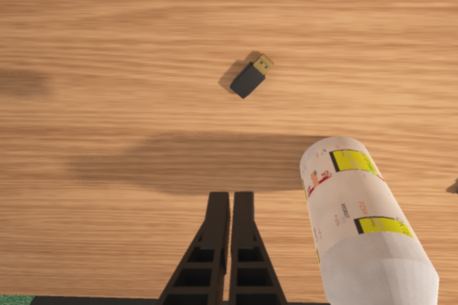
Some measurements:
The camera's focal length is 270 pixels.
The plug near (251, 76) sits 12 centimeters from the gripper's fingertips.
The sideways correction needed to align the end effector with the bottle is 8 centimeters right.
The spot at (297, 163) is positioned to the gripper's right.
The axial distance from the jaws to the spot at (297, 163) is 12 centimeters.
